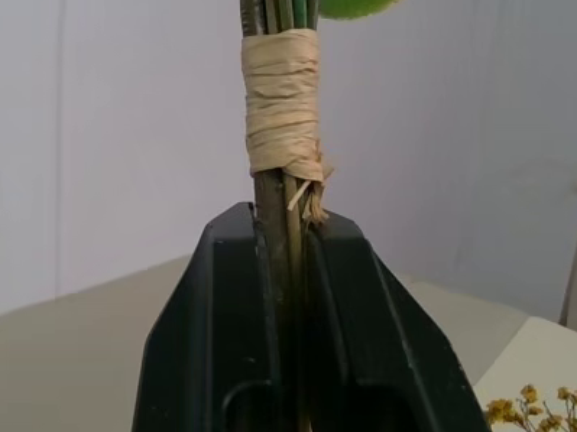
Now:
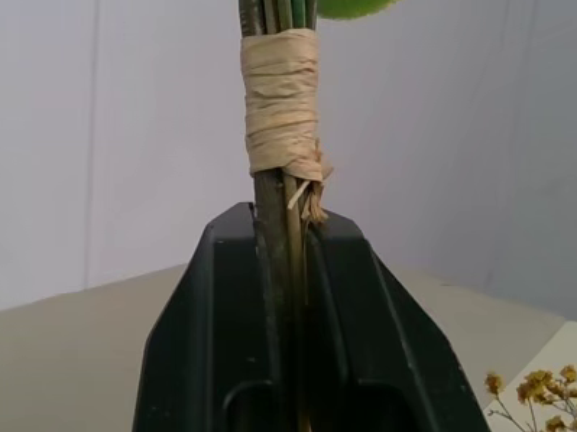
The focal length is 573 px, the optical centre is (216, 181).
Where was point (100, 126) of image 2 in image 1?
[67, 136]
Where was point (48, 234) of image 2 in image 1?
[18, 247]
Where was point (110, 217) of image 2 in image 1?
[80, 225]
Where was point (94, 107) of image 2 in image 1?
[60, 117]
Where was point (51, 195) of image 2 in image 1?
[19, 208]
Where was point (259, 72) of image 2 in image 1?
moved
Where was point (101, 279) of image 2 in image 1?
[74, 287]
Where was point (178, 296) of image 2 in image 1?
on the gripper
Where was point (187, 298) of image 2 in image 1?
on the gripper
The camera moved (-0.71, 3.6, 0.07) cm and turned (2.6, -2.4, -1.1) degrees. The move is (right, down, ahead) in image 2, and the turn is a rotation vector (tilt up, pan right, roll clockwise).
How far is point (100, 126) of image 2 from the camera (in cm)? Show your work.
In image 1: (67, 136)
Lens distortion: small
Corrected for the turn = (67, 136) rotated by (-2.6, 2.4, 1.1) degrees = (93, 160)
Disparity in y = 160 - 126 = 34 px
Pixels from centre = 160 - 181 = -21 px
Depth = (focal length · move down - pixels from centre · move ahead) / disparity = (573 · 3.6 - (-21) · 0.07) / 34 = (2062.8 - (-1.47)) / 34 = 2064.27 / 34 = 60.7 cm
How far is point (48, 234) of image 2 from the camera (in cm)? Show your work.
In image 1: (18, 247)
Lens distortion: small
Corrected for the turn = (18, 247) rotated by (-2.6, 2.4, 1.1) degrees = (42, 269)
Disparity in y = 269 - 234 = 35 px
Pixels from centre = 269 - 181 = 88 px
Depth = (focal length · move down - pixels from centre · move ahead) / disparity = (573 · 3.6 - 88 · 0.07) / 35 = (2062.8 - 6.16) / 35 = 2056.64 / 35 = 58.8 cm
